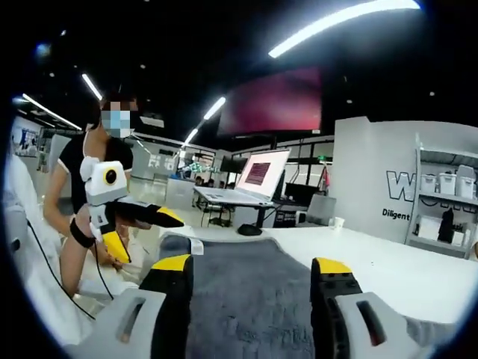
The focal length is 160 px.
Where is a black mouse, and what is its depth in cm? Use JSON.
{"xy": [246, 229], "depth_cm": 57.4}
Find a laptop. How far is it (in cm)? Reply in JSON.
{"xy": [263, 170], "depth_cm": 74.1}
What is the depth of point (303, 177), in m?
4.06
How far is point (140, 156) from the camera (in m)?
5.17
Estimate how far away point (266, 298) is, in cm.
21.4
